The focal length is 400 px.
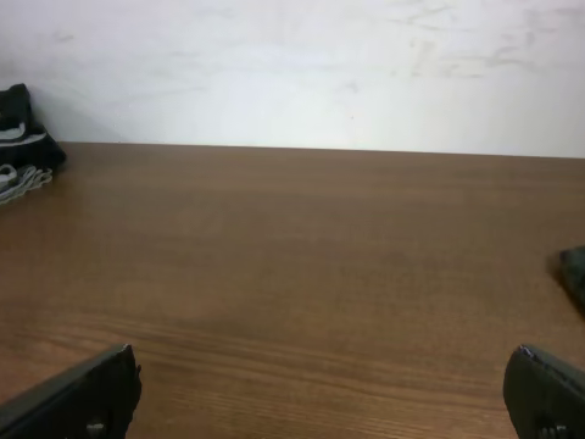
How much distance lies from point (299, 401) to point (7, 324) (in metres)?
0.272

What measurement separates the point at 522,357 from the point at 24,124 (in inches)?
25.39

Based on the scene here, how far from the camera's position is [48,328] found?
0.358 meters

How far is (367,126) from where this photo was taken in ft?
2.022

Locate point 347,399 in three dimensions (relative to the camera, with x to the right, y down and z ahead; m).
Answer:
(0.039, 0.125, 0.273)

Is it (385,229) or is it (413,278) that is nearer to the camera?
(413,278)

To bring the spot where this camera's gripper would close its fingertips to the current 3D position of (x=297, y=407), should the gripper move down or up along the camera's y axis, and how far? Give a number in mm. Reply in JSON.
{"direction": "down", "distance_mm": 95}

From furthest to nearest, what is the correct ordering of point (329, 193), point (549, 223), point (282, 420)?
point (329, 193) > point (549, 223) > point (282, 420)

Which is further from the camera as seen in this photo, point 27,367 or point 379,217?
point 379,217

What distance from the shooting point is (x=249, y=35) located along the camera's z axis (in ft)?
1.923

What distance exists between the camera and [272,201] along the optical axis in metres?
0.515

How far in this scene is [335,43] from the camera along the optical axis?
566 mm

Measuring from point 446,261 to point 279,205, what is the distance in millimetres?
215

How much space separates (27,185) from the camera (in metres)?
0.580

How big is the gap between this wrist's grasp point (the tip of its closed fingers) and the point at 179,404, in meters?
0.227

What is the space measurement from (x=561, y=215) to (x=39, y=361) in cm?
54.0

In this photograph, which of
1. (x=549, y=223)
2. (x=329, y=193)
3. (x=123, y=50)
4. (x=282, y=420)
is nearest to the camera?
(x=282, y=420)

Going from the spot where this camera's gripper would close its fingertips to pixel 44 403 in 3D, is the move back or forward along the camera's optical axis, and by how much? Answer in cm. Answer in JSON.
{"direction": "back", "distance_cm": 2.7}

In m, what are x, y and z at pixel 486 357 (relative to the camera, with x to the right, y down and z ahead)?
(0.148, 0.105, 0.289)

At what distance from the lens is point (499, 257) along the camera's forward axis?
0.385 metres

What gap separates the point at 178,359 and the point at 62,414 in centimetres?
26.1

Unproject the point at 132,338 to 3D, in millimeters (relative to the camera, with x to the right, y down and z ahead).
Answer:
(-132, 99, 339)

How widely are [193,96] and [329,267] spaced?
41.0 cm

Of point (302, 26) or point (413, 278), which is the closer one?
point (413, 278)

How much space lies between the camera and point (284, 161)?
616mm

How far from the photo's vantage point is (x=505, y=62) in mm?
528

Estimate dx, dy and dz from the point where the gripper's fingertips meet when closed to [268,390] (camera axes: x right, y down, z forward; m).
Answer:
(-0.023, 0.088, 0.190)
